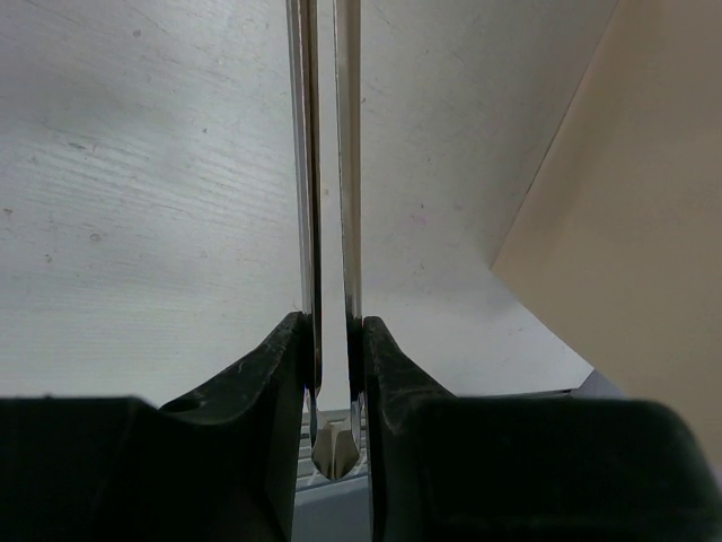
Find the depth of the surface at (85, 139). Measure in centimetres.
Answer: The range from the camera to the surface at (85, 139) is 19 centimetres.
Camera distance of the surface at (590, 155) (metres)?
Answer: The range from the camera to the surface at (590, 155) is 0.31 metres.
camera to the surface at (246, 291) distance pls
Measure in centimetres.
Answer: The camera sees the surface at (246, 291) at a depth of 28 centimetres.
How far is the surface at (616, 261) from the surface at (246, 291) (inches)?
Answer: Straight-line distance, the surface at (616, 261) to the surface at (246, 291): 9 inches.
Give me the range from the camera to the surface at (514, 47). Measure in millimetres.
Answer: From where the picture was taken, the surface at (514, 47) is about 280 millimetres away.
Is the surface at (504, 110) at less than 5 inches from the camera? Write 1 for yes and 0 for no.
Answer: 0
